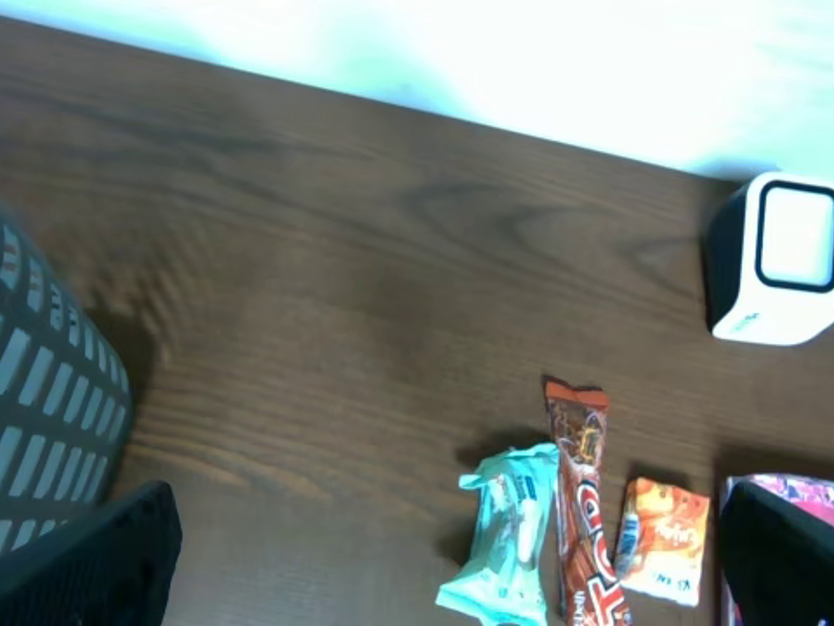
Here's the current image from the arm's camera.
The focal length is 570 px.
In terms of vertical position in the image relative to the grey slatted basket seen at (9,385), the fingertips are further down.
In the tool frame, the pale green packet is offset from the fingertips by 31 mm right, 239 mm down and 169 mm forward.
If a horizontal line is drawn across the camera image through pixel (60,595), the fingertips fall above it.
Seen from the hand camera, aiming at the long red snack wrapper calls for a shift down.
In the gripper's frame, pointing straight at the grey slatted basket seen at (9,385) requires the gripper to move down.
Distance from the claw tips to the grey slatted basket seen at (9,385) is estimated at 223 mm.
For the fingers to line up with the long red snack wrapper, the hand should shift 90 mm right.
